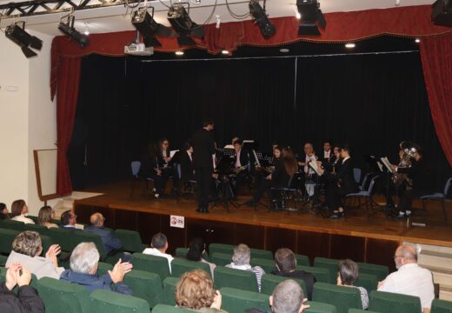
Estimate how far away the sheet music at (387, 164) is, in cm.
907.8
